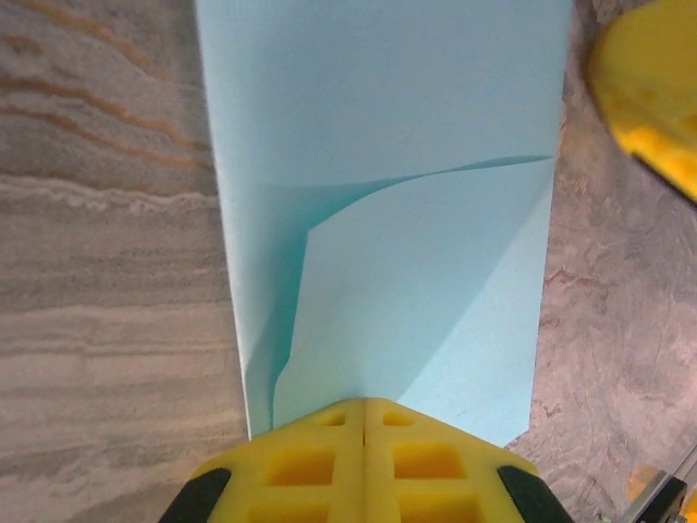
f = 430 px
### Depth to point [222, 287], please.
Approx. 67 mm

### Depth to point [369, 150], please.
Approx. 80 mm

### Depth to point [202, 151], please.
Approx. 60 mm

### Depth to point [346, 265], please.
Approx. 84 mm

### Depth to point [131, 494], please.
Approx. 66 mm

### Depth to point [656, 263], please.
Approx. 194 mm

